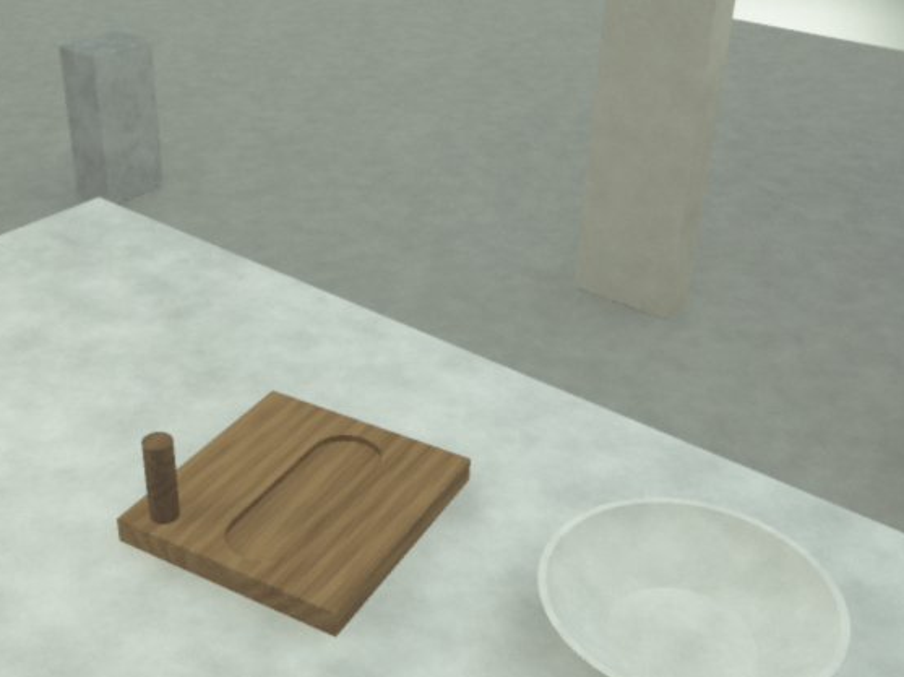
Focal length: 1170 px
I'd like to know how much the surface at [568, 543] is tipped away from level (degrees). 51
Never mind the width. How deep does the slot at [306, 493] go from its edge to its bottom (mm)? 5
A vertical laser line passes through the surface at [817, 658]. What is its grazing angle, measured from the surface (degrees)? 42
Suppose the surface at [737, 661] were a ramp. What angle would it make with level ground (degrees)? 0
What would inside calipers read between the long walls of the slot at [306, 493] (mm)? 52
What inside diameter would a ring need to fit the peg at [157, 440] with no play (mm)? 20
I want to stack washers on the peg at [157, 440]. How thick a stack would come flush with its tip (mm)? 60
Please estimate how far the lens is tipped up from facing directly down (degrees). 59
